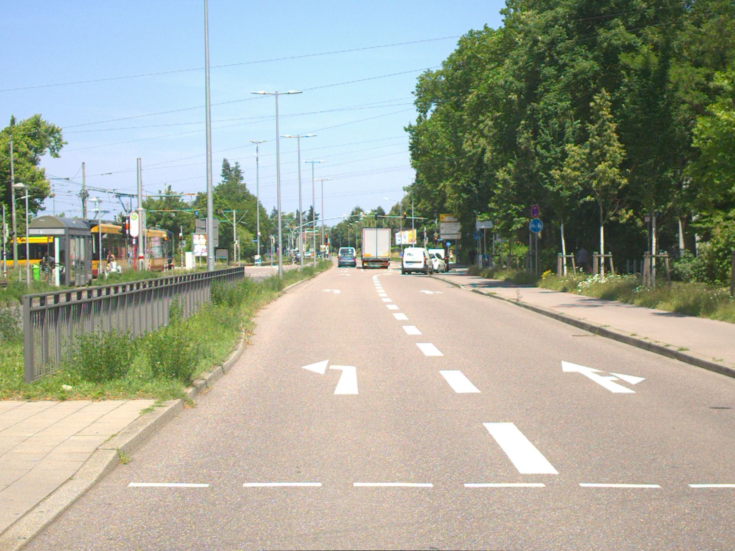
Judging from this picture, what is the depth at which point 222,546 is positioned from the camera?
7968 mm

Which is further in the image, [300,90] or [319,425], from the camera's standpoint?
[300,90]

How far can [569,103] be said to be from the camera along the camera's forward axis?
5949cm

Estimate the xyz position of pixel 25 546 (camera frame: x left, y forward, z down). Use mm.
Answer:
(1701, 7828, 1340)

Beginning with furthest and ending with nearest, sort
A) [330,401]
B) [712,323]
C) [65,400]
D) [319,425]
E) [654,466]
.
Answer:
[712,323]
[330,401]
[65,400]
[319,425]
[654,466]

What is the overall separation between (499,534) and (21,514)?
8.54ft

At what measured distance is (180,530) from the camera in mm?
8472

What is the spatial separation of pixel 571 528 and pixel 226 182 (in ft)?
111

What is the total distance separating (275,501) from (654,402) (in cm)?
709

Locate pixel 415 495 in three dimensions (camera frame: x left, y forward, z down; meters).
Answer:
(-0.29, 9.58, 1.33)

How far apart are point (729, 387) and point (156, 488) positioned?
358 inches

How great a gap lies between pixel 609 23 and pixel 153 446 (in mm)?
53756

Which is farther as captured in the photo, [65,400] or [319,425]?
[65,400]

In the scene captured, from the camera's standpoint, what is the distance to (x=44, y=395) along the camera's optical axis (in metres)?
14.6

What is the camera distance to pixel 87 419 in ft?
42.2

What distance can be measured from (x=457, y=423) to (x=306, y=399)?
2.59 meters

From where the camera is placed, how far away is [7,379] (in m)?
15.6

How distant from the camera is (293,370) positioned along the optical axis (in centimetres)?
1964

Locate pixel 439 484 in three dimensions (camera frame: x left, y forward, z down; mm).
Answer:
(-465, 10151, 1341)

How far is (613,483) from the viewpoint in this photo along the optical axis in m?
10.2

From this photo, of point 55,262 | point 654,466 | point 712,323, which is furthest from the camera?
point 55,262

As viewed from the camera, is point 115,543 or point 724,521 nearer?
point 115,543

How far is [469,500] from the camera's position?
940 cm
